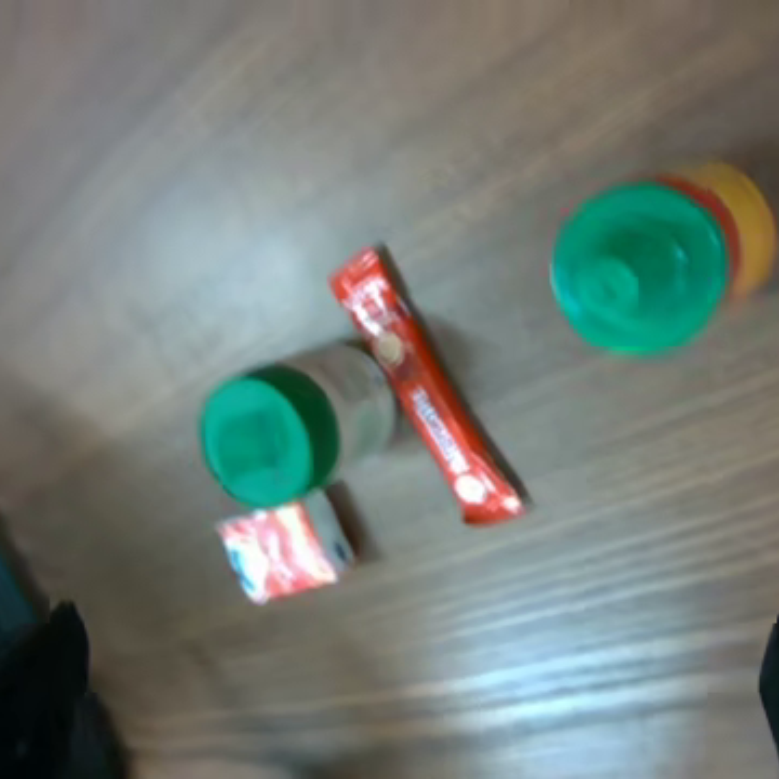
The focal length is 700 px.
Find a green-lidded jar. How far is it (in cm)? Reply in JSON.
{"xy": [297, 418], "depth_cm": 30.7}
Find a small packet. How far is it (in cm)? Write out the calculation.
Pixel: (375, 304)
Edges: (351, 260), (497, 520)
Apparent size = √((497 − 351)² + (520 − 260)²) = 298 px
Real size ≈ 15.5 cm
Depth = focal length × real size ÷ apparent size = 700 × 15.5 ÷ 298 = 36.4 cm
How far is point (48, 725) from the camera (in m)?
0.086
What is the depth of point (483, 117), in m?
0.325
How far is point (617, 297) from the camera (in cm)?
15.9
